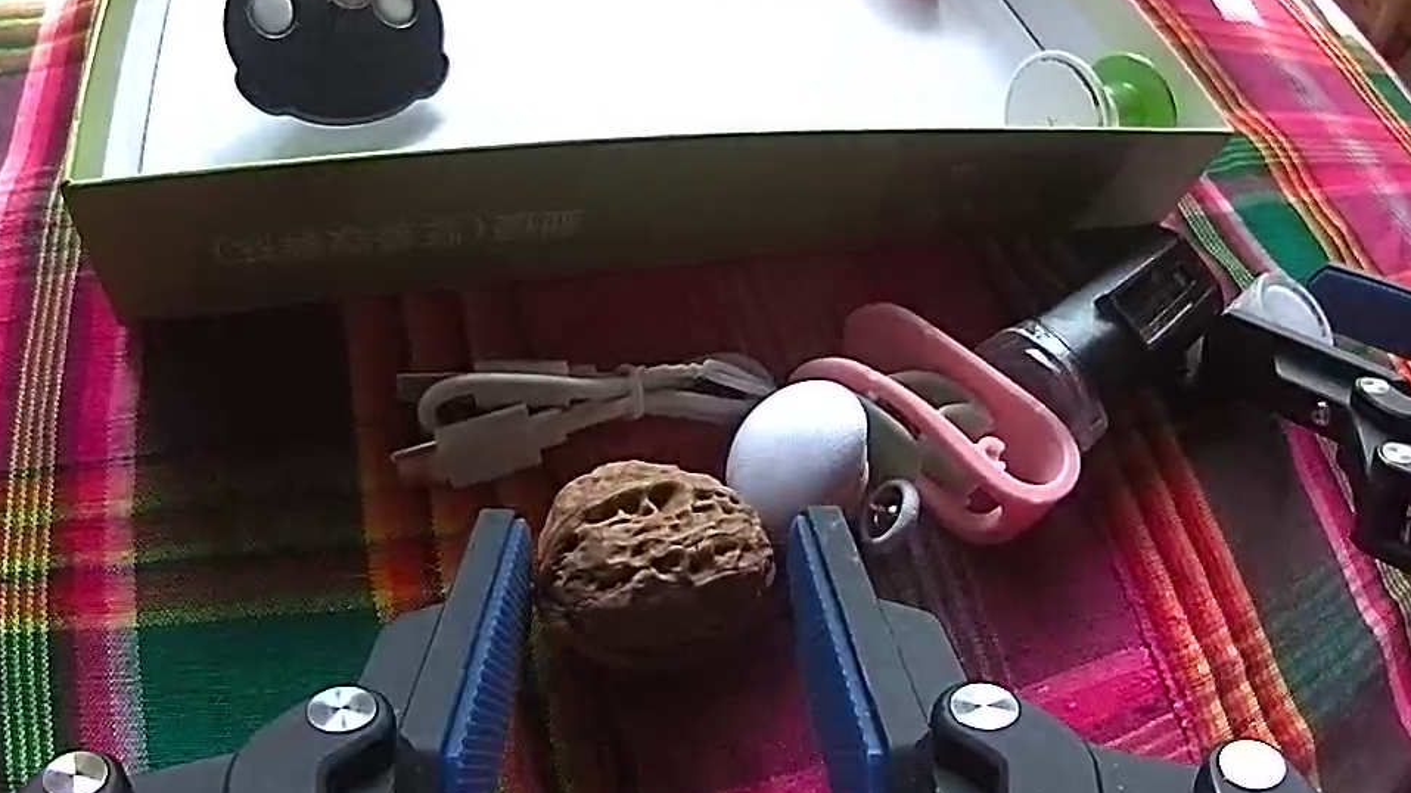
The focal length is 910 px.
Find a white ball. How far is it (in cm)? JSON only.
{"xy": [801, 448], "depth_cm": 12.6}
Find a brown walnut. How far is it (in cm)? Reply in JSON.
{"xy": [658, 585], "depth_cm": 10.5}
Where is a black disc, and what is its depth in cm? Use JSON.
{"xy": [333, 40], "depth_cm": 16.5}
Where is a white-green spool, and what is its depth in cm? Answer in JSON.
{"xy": [1093, 92], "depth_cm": 18.0}
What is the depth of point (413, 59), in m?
0.17
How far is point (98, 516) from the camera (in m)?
0.12
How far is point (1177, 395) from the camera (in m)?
0.18
